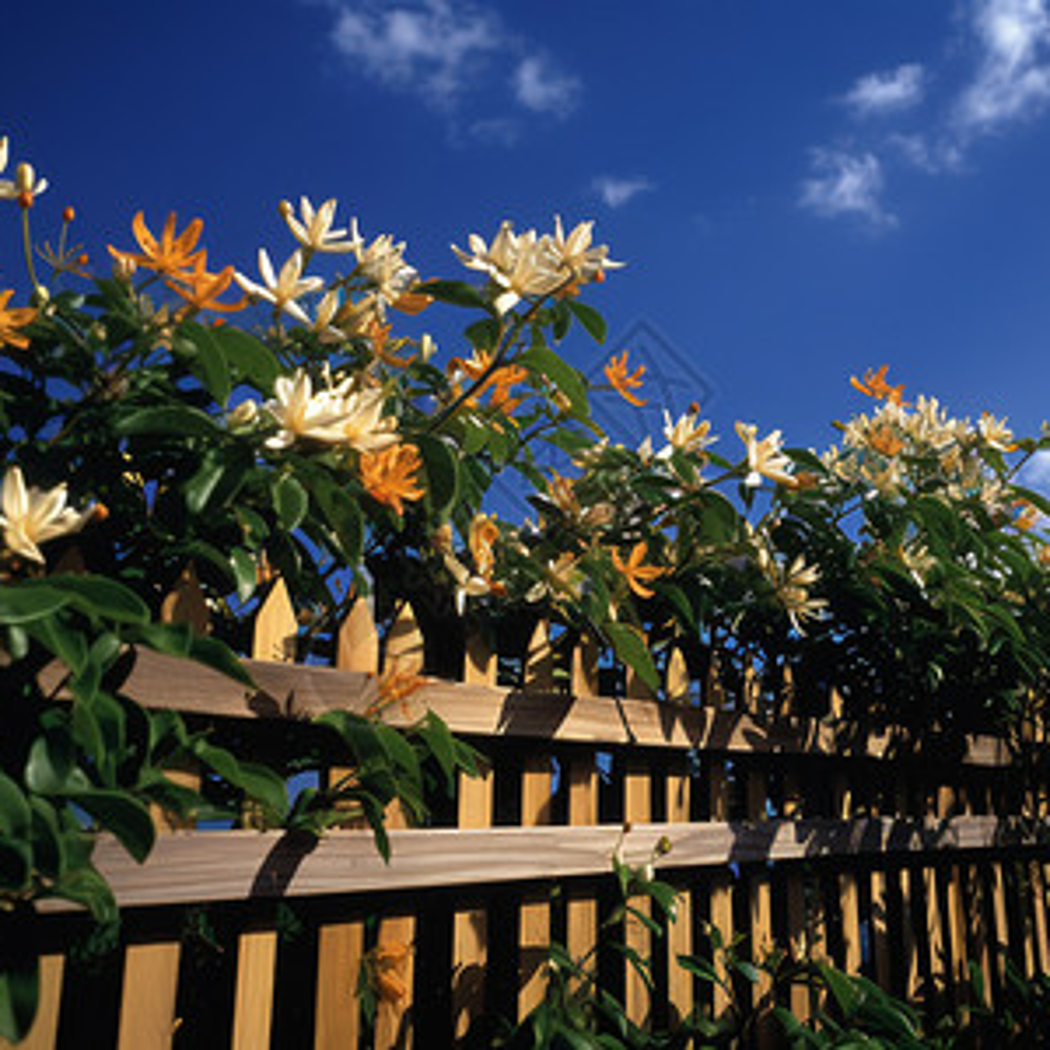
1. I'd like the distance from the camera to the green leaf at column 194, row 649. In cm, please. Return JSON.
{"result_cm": 139}
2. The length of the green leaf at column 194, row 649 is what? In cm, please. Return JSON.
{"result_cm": 14}
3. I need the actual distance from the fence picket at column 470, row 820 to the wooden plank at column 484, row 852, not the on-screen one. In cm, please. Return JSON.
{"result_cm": 6}
